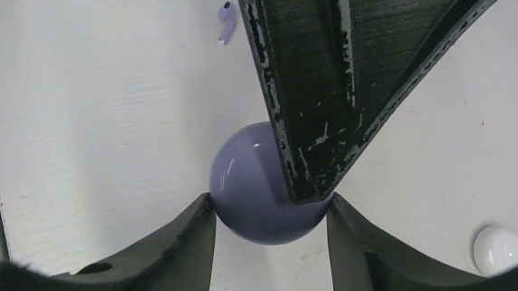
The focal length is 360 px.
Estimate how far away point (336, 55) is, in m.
0.095
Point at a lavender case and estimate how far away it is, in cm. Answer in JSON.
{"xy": [258, 203], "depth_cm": 13.1}
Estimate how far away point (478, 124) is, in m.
0.352
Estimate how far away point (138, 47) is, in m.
0.263
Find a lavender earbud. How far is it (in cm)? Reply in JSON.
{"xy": [227, 21], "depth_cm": 28.3}
